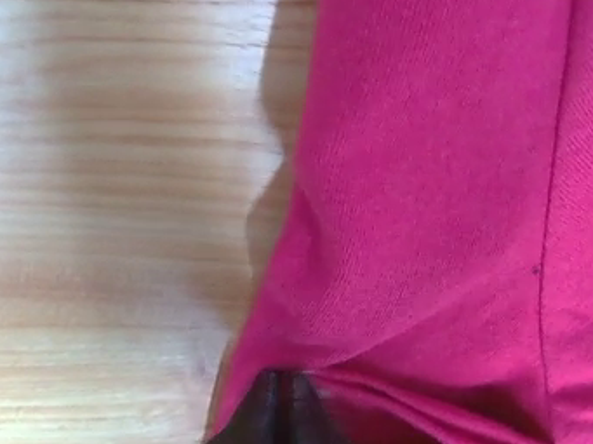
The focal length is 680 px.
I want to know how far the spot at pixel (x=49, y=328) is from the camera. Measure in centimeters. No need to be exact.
Somewhere near 13cm.

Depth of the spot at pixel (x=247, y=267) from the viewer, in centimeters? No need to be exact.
Looks like 13cm.

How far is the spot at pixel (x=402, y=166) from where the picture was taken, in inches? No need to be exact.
5in, roughly.

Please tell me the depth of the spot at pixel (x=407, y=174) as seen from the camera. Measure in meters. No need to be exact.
Maybe 0.12m.

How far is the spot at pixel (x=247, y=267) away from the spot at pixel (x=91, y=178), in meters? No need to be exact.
My estimate is 0.04m.

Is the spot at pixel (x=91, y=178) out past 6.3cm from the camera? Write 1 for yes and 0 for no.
1

